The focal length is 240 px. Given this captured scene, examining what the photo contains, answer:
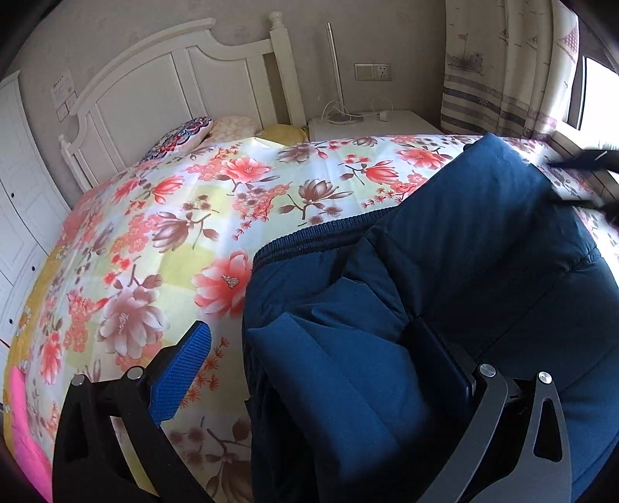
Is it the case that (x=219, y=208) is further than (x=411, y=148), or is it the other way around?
(x=411, y=148)

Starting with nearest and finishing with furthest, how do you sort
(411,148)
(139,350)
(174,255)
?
(139,350) < (174,255) < (411,148)

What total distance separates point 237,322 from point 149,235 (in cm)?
15.4

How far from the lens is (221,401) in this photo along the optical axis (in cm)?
15.1

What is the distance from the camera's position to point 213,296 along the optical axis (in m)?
0.215

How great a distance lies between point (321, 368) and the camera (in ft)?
0.240

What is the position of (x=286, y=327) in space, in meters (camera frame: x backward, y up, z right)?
(-0.085, -0.026, -0.009)

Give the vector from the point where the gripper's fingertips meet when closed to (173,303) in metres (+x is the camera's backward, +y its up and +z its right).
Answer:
(-0.063, -0.009, -0.127)

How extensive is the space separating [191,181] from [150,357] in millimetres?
249

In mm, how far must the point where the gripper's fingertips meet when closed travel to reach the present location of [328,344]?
49

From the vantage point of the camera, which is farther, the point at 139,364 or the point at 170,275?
the point at 170,275

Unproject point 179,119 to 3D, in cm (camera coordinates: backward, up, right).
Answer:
(-87.0, 64.6, -62.1)

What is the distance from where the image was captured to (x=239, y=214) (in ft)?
0.959

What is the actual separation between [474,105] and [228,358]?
1018 mm

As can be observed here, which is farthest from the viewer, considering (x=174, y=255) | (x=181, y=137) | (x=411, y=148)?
(x=181, y=137)

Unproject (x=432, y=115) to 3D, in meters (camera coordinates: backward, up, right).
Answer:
(-0.935, 0.707, 0.612)

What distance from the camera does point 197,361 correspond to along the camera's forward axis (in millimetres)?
94

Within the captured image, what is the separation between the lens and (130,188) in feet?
1.010

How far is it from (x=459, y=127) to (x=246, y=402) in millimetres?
1010

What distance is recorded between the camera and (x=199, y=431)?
13.3 centimetres

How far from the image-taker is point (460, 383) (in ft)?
0.188

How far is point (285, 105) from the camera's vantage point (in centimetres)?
89.0

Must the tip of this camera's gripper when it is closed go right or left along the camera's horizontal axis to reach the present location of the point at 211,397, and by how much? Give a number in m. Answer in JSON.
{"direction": "left", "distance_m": 0.078}

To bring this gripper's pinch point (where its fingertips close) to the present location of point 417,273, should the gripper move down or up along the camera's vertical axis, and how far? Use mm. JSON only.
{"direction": "up", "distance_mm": 26}

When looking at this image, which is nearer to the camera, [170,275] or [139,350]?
[139,350]

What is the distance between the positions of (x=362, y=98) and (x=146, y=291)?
1102 mm

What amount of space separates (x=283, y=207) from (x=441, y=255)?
214mm
